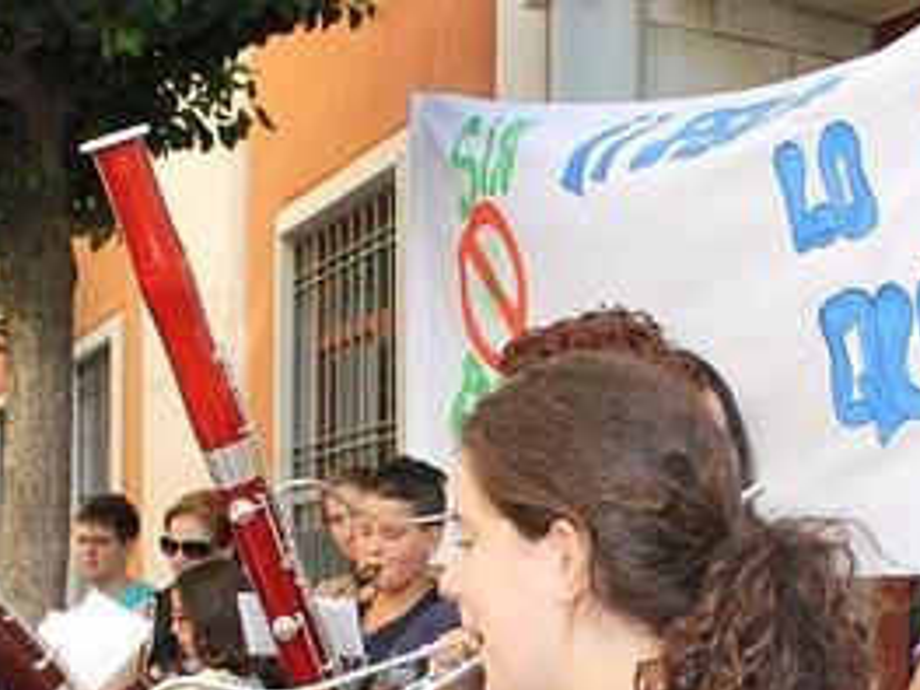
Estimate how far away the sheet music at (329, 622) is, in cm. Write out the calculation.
Edge pixels: (241, 623), (360, 628)
Actual span ≈ 18.0 cm
Apparent span = sqrt((360 - 241)^2 + (628 - 623)^2) = 119 px
Focal length ≈ 1630 px
Distance = focal length * actual span / apparent span = 1630 * 18.0 / 119 = 246.6 cm
